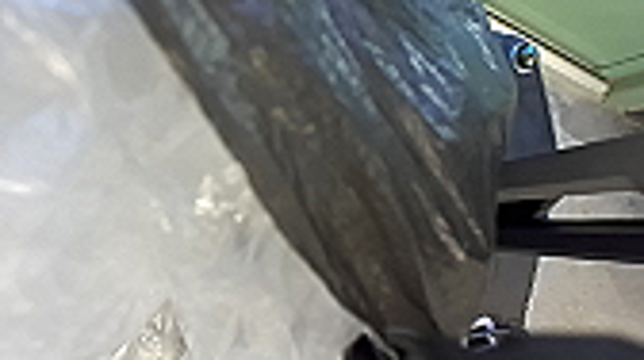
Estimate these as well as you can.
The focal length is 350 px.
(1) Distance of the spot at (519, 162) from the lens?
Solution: Maybe 0.215 metres.
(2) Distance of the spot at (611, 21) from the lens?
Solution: Maybe 0.906 metres.
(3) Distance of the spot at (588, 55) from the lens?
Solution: Maybe 1.038 metres.
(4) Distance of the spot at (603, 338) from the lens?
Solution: Maybe 0.072 metres.
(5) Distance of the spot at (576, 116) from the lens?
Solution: Maybe 1.098 metres.
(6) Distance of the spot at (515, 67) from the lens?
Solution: Maybe 0.557 metres.
